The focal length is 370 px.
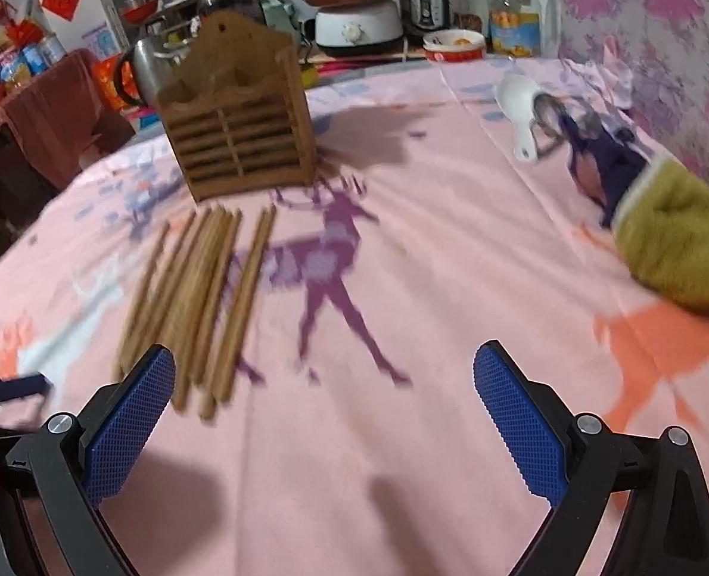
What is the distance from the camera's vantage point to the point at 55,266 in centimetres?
34.1

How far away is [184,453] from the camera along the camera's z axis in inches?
7.07

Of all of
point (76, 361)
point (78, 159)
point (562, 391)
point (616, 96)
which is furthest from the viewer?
point (78, 159)

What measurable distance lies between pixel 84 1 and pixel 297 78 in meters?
2.437

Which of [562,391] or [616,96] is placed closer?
[562,391]

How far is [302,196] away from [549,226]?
23.0 cm

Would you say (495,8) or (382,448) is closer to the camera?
(382,448)

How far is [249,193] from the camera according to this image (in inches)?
14.66

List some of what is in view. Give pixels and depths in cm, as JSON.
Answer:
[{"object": "white spoon", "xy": [518, 112], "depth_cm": 39.3}, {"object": "chopsticks", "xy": [199, 303], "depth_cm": 26.2}, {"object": "holder", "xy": [238, 142], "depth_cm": 33.7}]

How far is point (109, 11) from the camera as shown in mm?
1418

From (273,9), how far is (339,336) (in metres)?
0.875

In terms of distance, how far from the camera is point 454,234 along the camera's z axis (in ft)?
0.882

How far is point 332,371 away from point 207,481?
9.6cm

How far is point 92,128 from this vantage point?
154.1 centimetres

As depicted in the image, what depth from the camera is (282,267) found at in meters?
0.278

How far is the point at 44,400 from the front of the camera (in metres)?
0.206

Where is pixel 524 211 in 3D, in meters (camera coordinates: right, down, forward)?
(0.141, -0.059, 0.275)

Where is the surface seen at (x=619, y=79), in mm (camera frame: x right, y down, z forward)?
(448, -316, 409)
